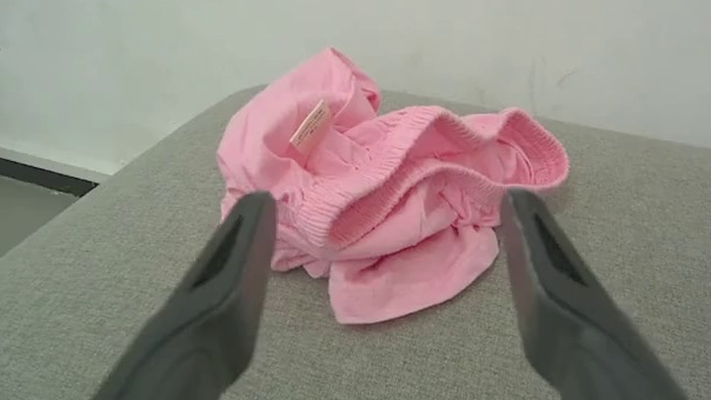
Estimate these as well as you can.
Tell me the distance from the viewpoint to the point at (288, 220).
about 28.4 centimeters
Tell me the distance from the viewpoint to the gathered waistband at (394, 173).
about 30.1 centimeters
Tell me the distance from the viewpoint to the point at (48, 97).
about 97.8 centimeters
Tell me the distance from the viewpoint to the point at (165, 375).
about 7.2 centimeters
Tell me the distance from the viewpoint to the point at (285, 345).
about 29.7 centimeters
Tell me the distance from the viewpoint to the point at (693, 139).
about 60.6 centimeters
